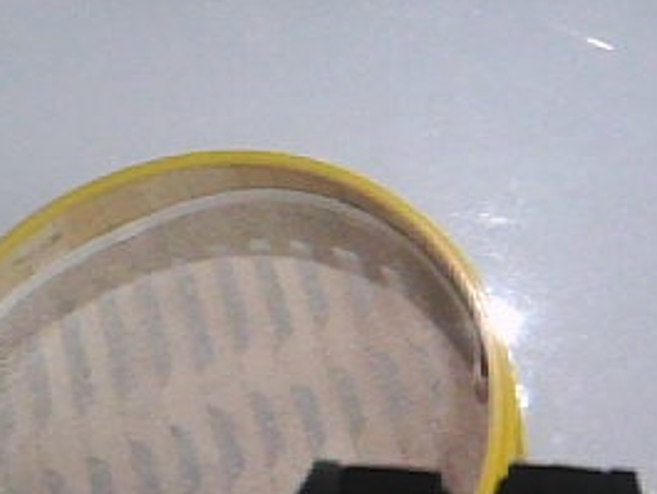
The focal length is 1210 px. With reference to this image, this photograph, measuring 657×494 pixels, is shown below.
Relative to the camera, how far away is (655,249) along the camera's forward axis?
0.496m

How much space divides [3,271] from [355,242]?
5.31 inches

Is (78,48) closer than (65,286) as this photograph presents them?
No

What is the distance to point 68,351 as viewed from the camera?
1.625 feet

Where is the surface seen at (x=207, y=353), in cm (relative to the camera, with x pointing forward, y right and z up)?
(48.4, -4.7, -4.2)

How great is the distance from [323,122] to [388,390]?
0.156 m

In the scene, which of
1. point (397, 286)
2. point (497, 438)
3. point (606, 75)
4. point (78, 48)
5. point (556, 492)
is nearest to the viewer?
point (556, 492)

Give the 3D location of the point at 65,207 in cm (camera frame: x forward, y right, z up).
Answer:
(48.9, -10.1, 1.5)

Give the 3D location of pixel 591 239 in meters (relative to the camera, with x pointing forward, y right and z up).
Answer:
(0.505, 0.111, 0.003)

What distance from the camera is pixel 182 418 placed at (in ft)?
1.549

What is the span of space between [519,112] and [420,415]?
165 mm

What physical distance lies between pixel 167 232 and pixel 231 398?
80 mm

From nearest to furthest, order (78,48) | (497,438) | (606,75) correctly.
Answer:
(497,438) → (606,75) → (78,48)

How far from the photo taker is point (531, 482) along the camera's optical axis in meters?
0.109

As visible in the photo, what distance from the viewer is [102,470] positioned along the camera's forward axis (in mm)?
466

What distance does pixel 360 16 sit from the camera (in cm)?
59.3

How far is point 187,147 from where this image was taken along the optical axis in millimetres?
573

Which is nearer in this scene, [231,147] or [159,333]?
[159,333]

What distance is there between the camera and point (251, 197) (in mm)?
501

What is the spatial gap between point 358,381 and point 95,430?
10.2cm

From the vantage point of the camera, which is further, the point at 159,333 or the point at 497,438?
the point at 159,333

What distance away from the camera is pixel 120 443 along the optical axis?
18.56 inches

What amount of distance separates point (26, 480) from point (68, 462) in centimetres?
1.6
